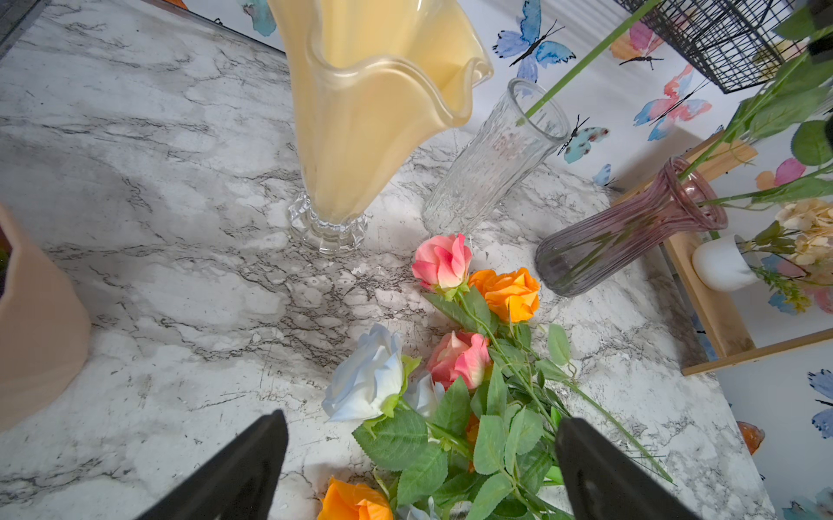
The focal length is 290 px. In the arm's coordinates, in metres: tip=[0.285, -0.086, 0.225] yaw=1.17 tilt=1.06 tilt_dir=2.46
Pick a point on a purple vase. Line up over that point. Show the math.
Purple vase: at (630, 225)
Spot straight below the gripper: (317, 440)
Gap right in the picture ≈ 0.318 m
Gap up in the picture ≈ 0.218 m
Picture right, in the arm's axes = (cos(yaw), sin(yaw)) = (cos(1.17), sin(1.17)) = (0.390, 0.921)
Picture up, in the arm's axes = (-sin(yaw), cos(yaw)) = (-0.921, 0.390)
Move = gap right * picture right + gap up * picture up = 0.318 * (0.390, 0.921) + 0.218 * (-0.921, 0.390) = (-0.077, 0.378) m
New position = tip + move = (0.285, -0.086) + (-0.077, 0.378) = (0.208, 0.292) m
Length of the move = sqrt((-0.077)^2 + 0.378^2) = 0.386 m
Lined up before the move (within 0.02 m)? 0.386 >= 0.02, so no
